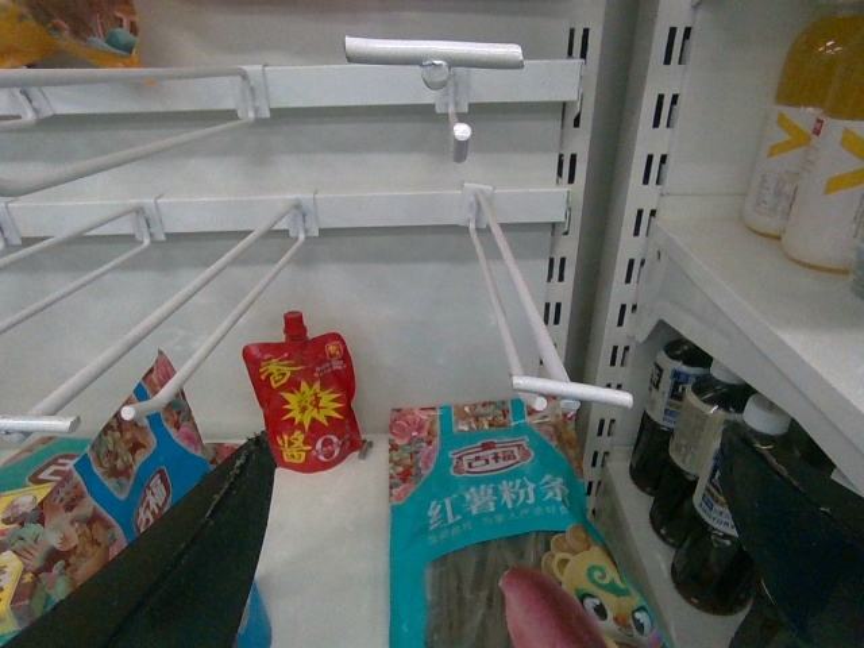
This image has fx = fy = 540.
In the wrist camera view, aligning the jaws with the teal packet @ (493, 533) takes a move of 3.2 centimetres to the right and 28.7 centimetres down.
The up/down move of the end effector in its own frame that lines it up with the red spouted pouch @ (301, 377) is 22.9 centimetres down.
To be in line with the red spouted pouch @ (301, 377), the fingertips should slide 14.3 centimetres to the left.
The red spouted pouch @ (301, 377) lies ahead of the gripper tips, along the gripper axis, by 35.6 centimetres.
